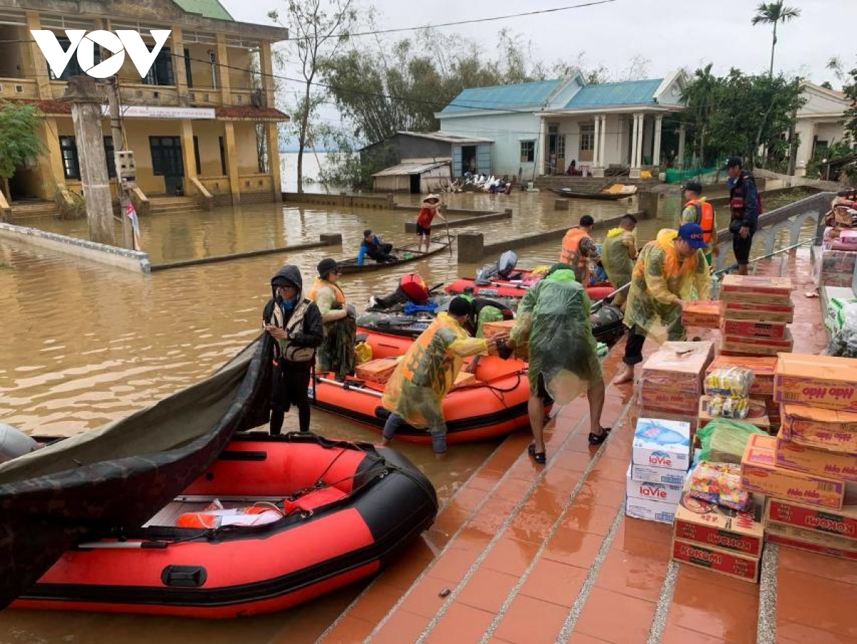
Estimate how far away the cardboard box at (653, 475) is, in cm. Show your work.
Edge pixels: (628, 472), (685, 479)
Physical size ≈ 34.2 cm
Apparent size = √((685 - 628)² + (479 - 472)²) = 57 px
Focal length ≈ 640 px
Depth = focal length · physical size / apparent size = 640 · 34.2 / 57 = 384.0 cm
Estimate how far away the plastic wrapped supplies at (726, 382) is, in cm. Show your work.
Edge pixels: (704, 378), (752, 384)
Physical size ≈ 32.7 cm
Apparent size = √((752 - 704)² + (384 - 378)²) = 48 px
Depth = focal length · physical size / apparent size = 640 · 32.7 / 48 = 436.0 cm
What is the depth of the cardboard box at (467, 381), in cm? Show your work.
Edge pixels: (453, 386), (478, 381)
Physical size ≈ 25.3 cm
Apparent size = √((478 - 453)² + (386 - 381)²) = 25 px
Depth = focal length · physical size / apparent size = 640 · 25.3 / 25 = 647.7 cm
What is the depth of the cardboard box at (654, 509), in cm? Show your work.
Edge pixels: (624, 508), (675, 514)
Physical size ≈ 31.7 cm
Apparent size = √((675 - 624)² + (514 - 508)²) = 51 px
Depth = focal length · physical size / apparent size = 640 · 31.7 / 51 = 397.8 cm
